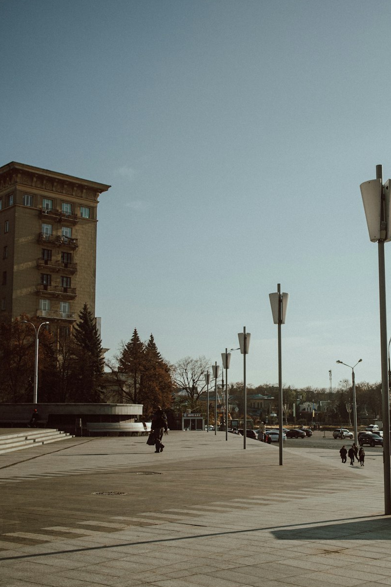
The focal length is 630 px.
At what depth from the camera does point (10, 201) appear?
233ft

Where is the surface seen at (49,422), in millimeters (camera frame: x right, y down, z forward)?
(-10979, 9724, 47638)

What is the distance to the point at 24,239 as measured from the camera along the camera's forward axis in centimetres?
7008

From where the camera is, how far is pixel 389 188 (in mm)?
10446

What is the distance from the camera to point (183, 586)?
17.5ft

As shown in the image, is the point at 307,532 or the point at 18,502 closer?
the point at 307,532

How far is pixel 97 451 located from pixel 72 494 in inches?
641

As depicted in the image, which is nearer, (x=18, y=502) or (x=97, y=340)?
(x=18, y=502)

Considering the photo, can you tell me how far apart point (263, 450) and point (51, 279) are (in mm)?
45564

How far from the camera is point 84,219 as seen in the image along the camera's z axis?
76.0 meters

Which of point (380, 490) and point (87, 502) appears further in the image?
point (380, 490)

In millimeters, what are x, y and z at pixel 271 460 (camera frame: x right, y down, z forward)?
(2915, 6422, 23973)

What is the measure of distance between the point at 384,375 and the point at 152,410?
5630 cm

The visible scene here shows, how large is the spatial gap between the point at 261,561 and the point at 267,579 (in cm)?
76

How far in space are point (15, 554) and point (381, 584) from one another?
3864 millimetres

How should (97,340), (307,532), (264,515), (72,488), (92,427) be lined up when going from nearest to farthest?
(307,532) → (264,515) → (72,488) → (92,427) → (97,340)

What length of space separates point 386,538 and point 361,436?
209 ft

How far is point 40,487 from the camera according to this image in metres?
13.4

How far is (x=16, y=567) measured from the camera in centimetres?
615

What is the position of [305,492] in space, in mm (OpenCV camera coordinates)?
(2264, 4111, 12764)

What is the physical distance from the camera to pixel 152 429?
87.7ft

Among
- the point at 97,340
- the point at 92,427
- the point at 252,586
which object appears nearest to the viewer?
the point at 252,586

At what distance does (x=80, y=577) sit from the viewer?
569cm
